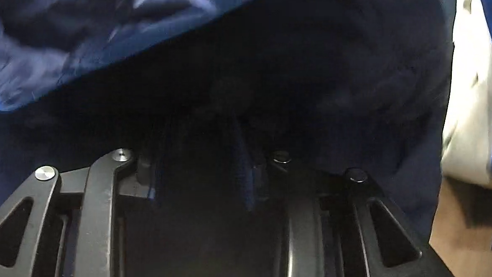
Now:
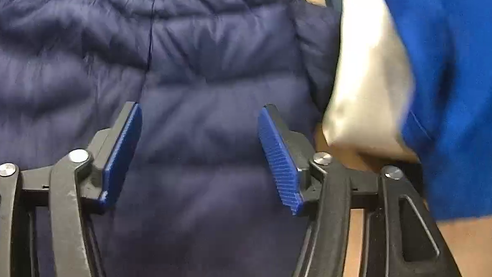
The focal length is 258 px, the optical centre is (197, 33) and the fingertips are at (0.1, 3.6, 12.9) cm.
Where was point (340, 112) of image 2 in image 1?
[447, 142]
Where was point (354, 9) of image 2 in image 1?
[463, 43]
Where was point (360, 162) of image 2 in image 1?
[447, 187]
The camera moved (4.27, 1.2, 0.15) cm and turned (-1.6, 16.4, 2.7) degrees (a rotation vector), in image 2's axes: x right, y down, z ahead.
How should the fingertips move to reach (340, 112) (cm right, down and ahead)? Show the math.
In image 1: (447, 142)
Lens distortion: too large to triangulate
Estimated depth ≈ 13.5 cm
Right of the camera ≈ 8.8 cm
Down from the camera ≈ 4.9 cm
From the fingertips = (right, down, depth) − fingertips = (8.8, 4.9, 13.5) − (0.1, 3.6, 12.9) = (8.7, 1.3, 0.6) cm
Between the fingers? no
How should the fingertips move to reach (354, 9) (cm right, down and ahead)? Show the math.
In image 1: (463, 43)
Lens distortion: too large to triangulate
Estimated depth ≈ 14.9 cm
Right of the camera ≈ 10.6 cm
Down from the camera ≈ -1.6 cm
From the fingertips = (right, down, depth) − fingertips = (10.6, -1.6, 14.9) − (0.1, 3.6, 12.9) = (10.5, -5.2, 2.0) cm
Between the fingers? no
